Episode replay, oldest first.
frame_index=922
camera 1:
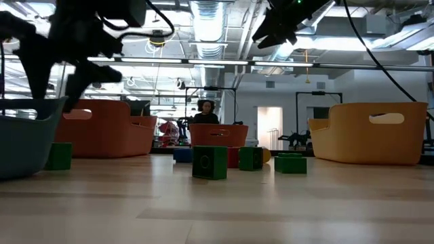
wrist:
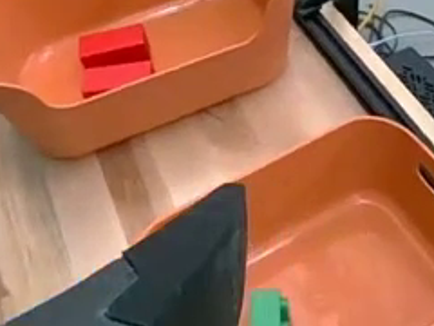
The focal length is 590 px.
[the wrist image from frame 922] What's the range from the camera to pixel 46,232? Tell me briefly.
Roughly 490 mm.
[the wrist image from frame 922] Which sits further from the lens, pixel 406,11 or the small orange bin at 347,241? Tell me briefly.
I'd go with pixel 406,11.
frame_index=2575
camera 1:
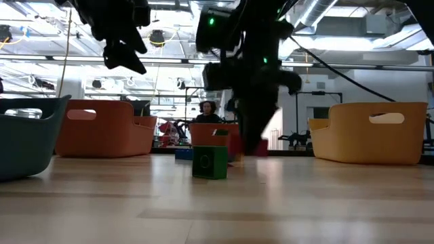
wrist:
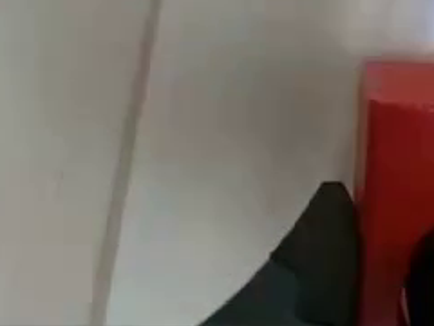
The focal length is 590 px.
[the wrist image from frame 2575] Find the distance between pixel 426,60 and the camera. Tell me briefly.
About 114 mm.
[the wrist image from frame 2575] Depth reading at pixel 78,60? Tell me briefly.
Looks like 129 mm.
